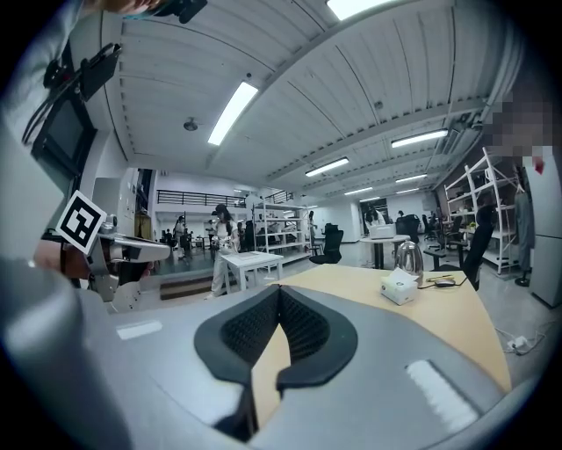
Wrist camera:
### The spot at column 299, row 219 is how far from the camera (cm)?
Relative to the camera, the spot at column 299, row 219 sits at a depth of 437.8 cm.

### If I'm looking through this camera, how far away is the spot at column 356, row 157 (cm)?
Measured from the camera, the spot at column 356, row 157 is 314.8 cm away.

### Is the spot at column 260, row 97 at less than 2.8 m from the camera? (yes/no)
yes

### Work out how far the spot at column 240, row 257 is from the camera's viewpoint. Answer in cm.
The range from the camera to the spot at column 240, row 257 is 165.4 cm.

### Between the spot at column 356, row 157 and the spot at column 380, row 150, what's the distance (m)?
The distance separating the spot at column 356, row 157 and the spot at column 380, row 150 is roughly 0.676 m.

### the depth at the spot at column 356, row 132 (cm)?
The distance between the lens and the spot at column 356, row 132 is 214.5 cm.

